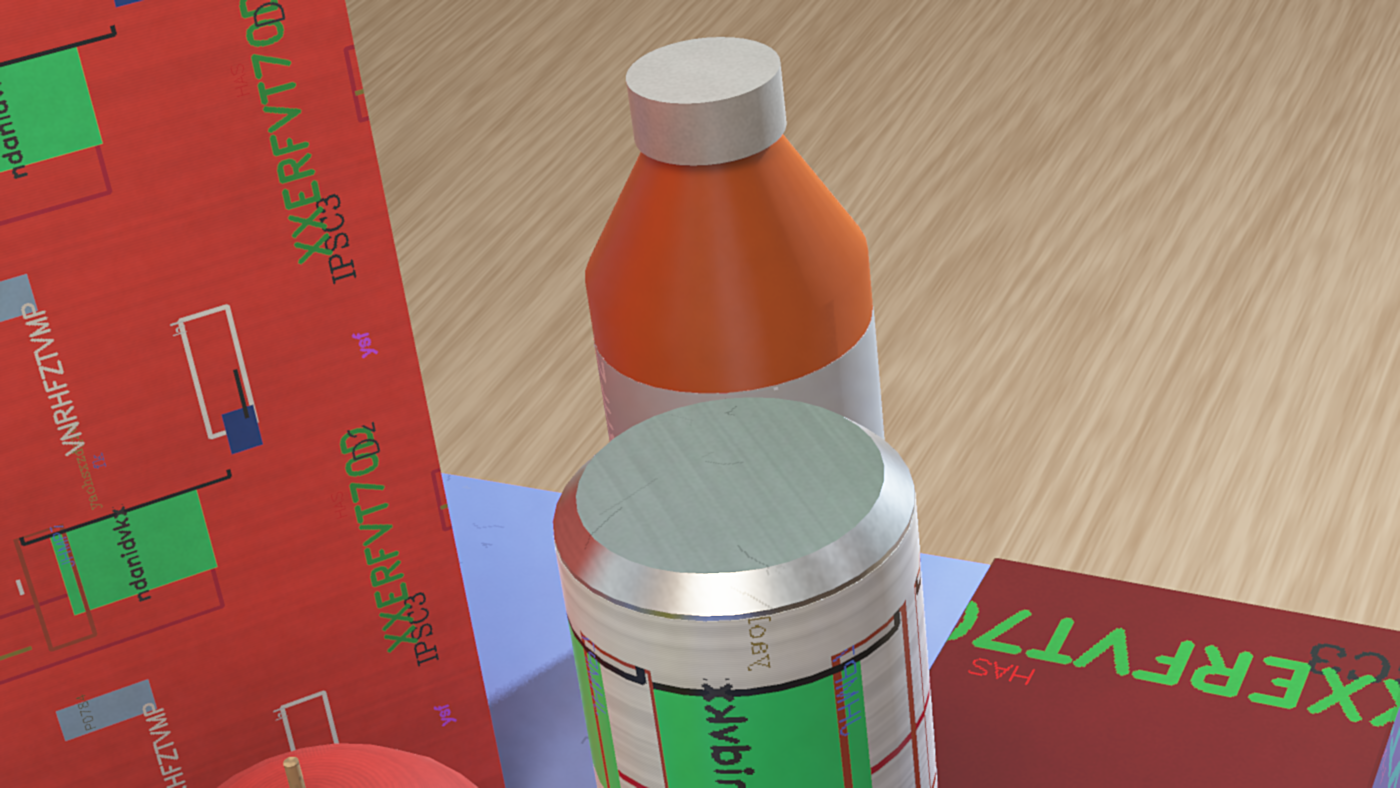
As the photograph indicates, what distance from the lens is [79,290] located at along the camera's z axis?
39.0 centimetres

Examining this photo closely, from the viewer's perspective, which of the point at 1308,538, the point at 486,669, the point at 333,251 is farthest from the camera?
the point at 1308,538

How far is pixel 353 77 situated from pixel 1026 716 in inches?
6.87

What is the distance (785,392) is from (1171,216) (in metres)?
1.567

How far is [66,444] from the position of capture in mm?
402

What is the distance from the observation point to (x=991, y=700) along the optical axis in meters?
0.455

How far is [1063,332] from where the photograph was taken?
1.840 m

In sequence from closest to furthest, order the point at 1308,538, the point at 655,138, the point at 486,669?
the point at 655,138 → the point at 486,669 → the point at 1308,538

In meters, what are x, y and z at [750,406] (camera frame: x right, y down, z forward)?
(0.008, 0.002, 0.359)

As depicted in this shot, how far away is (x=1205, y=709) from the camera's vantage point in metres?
0.446

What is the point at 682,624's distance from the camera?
32.5 cm

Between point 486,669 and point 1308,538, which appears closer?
point 486,669

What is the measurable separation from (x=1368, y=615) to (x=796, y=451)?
4.063 feet

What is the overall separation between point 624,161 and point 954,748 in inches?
69.35

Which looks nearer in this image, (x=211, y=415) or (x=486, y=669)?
(x=211, y=415)

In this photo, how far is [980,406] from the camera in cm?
176.4

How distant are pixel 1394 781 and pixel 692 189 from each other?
0.175 m

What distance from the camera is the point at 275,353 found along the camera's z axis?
0.411 meters

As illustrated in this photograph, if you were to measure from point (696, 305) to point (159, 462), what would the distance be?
107 mm

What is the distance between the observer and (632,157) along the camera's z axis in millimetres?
2185

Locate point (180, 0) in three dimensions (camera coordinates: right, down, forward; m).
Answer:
(-0.082, -0.062, 0.375)

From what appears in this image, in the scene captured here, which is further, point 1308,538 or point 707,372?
point 1308,538

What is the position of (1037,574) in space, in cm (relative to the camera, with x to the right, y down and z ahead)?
(6.9, 3.7, 48.7)
